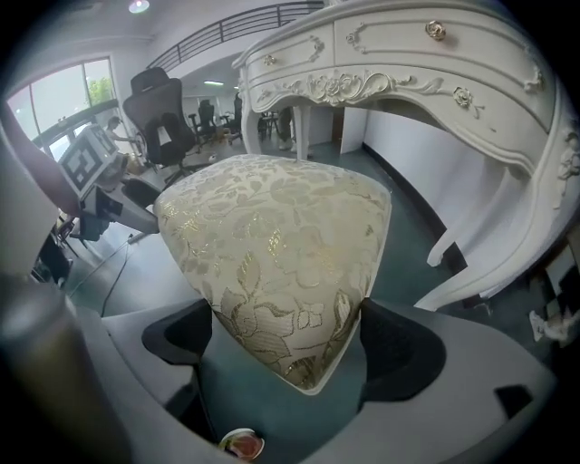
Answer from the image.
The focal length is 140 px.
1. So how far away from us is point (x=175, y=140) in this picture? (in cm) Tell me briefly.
Seen from the camera, point (x=175, y=140) lies at a depth of 83.4 cm.
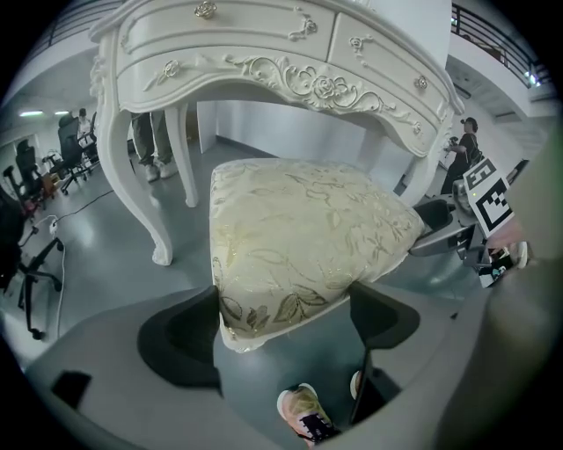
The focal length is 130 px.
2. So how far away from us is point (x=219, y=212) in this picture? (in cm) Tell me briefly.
Seen from the camera, point (x=219, y=212) lies at a depth of 11.9 cm.
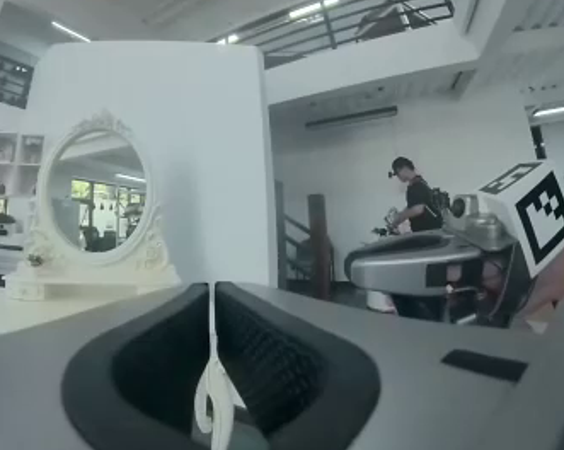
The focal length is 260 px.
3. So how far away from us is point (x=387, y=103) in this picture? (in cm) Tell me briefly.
Seen from the camera, point (x=387, y=103) lies at a depth of 341.5 cm.
